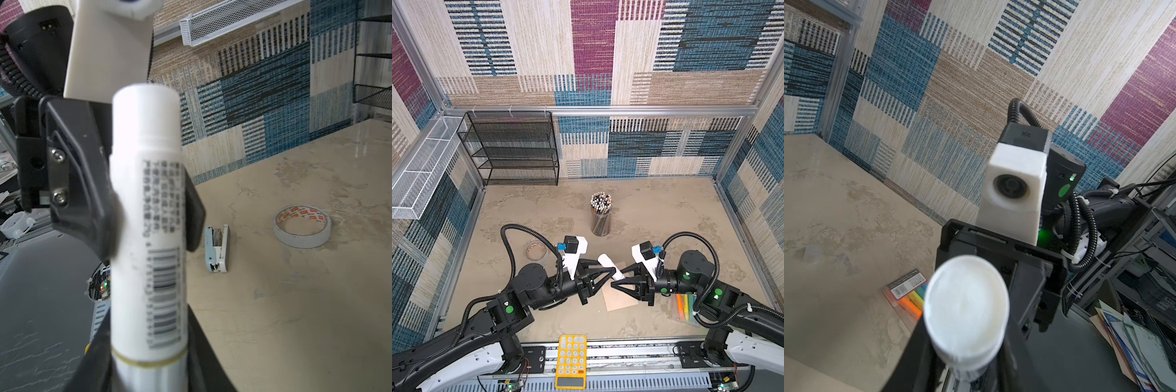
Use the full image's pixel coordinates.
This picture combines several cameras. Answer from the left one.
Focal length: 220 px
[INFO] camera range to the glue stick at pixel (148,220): 0.062 meters.
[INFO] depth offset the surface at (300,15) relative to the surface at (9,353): 0.262 meters.
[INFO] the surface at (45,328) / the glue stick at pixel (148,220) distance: 0.516 meters.
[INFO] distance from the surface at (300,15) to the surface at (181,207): 0.763 meters.
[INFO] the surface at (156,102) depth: 0.058 meters.
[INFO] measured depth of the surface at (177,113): 0.063 meters.
